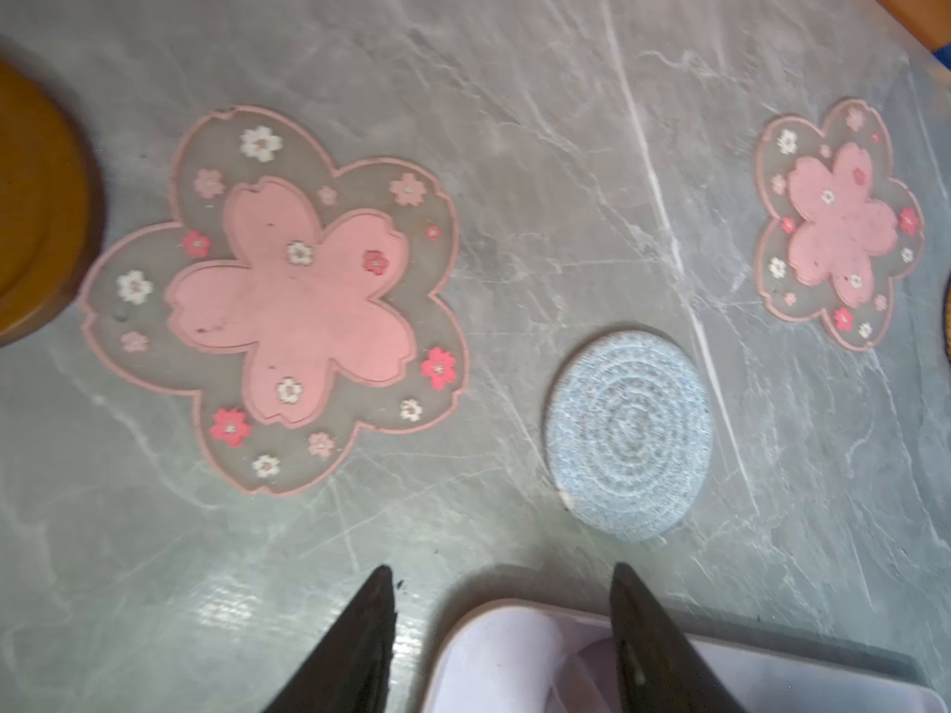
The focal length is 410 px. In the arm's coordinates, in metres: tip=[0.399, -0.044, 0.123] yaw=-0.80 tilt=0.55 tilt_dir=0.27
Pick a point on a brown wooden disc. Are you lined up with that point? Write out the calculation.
Brown wooden disc: at (18, 200)
Spot straight below the gripper: (434, 471)
Offset right in the image ≈ -0.152 m
Offset up in the image ≈ 0.106 m
Image right, in the arm's axes = (cos(yaw), sin(yaw)) = (cos(-0.80), sin(-0.80)) = (0.697, -0.717)
Image up, in the arm's axes = (-sin(yaw), cos(yaw)) = (0.717, 0.697)
Move = offset right × image right + offset up × image up = -0.152 × (0.697, -0.717) + 0.106 × (0.717, 0.697) = (-0.030, 0.183) m
Goal = tip + move = (0.399, -0.044) + (-0.030, 0.183) = (0.369, 0.139) m
Distance to move = √((-0.030)² + 0.183²) = 0.185 m
Lined up (within 0.02 m)? 0.185 ≥ 0.02, so no
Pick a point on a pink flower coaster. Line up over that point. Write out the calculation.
Pink flower coaster: at (269, 306)
Spot straight below the gripper: (434, 471)
Offset right in the image ≈ -0.072 m
Offset up in the image ≈ 0.074 m
Image right, in the arm's axes = (cos(yaw), sin(yaw)) = (cos(-0.80), sin(-0.80)) = (0.697, -0.717)
Image up, in the arm's axes = (-sin(yaw), cos(yaw)) = (0.717, 0.697)
Move = offset right × image right + offset up × image up = -0.072 × (0.697, -0.717) + 0.074 × (0.717, 0.697) = (0.003, 0.103) m
Goal = tip + move = (0.399, -0.044) + (0.003, 0.103) = (0.402, 0.059) m
Distance to move = √(0.003² + 0.103²) = 0.103 m
Lined up before the move (within 0.02 m)? 0.103 ≥ 0.02, so no
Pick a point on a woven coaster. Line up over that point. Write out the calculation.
Woven coaster: at (628, 417)
Spot straight below the gripper: (434, 471)
Offset right in the image ≈ 0.106 m
Offset up in the image ≈ 0.021 m
Image right, in the arm's axes = (cos(yaw), sin(yaw)) = (cos(-0.80), sin(-0.80)) = (0.697, -0.717)
Image up, in the arm's axes = (-sin(yaw), cos(yaw)) = (0.717, 0.697)
Move = offset right × image right + offset up × image up = 0.106 × (0.697, -0.717) + 0.021 × (0.717, 0.697) = (0.089, -0.061) m
Goal = tip + move = (0.399, -0.044) + (0.089, -0.061) = (0.488, -0.105) m
Distance to move = √(0.089² + (-0.061)²) = 0.108 m
Lined up before the move (within 0.02 m)? 0.108 ≥ 0.02, so no
